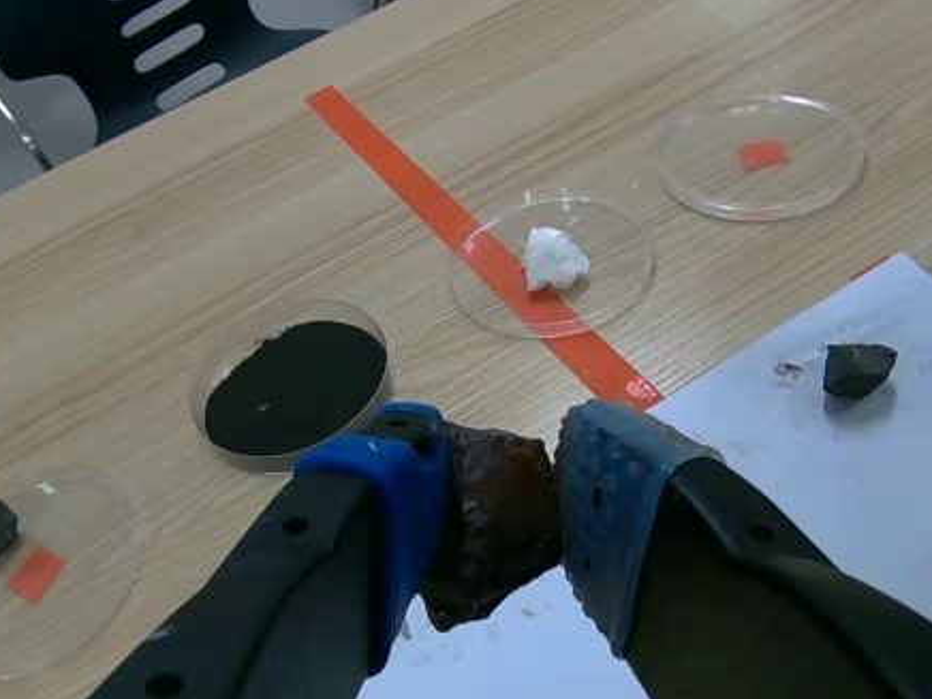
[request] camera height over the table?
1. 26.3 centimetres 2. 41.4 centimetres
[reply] 1. 26.3 centimetres
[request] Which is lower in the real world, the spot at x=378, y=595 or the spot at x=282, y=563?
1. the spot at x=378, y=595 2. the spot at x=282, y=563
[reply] 1. the spot at x=378, y=595
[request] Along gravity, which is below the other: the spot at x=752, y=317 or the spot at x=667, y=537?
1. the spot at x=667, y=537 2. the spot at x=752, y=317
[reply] 2. the spot at x=752, y=317
